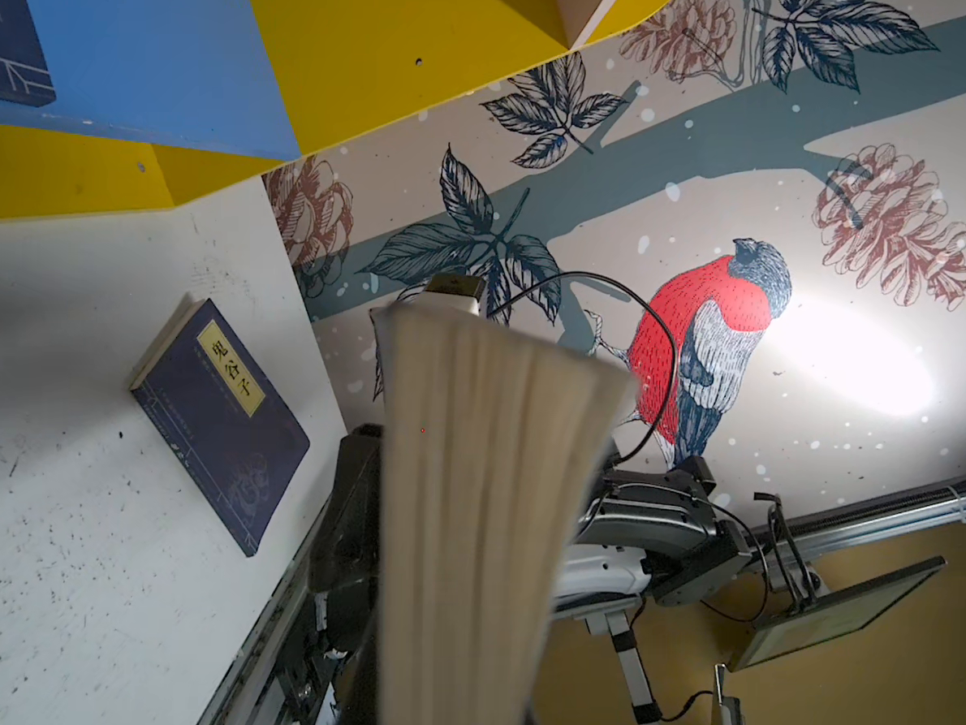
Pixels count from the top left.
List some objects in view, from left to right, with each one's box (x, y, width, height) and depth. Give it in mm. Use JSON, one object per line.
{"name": "dark blue book", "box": [131, 300, 178, 257], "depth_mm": 488}
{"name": "computer monitor", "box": [733, 556, 214, 114], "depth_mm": 711}

